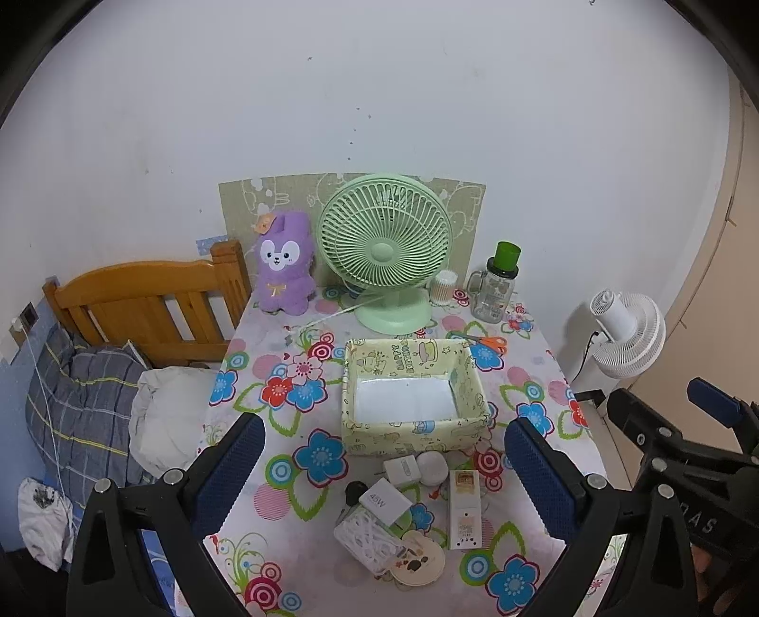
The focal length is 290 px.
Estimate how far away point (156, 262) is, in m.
0.60
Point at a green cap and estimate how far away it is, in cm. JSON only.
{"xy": [507, 253], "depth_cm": 55.1}
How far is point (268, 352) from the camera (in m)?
0.56
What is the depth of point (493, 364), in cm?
57.1
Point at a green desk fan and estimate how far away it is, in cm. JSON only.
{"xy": [385, 236], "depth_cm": 42.1}
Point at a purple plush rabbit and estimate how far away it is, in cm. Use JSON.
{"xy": [285, 284], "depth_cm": 60.0}
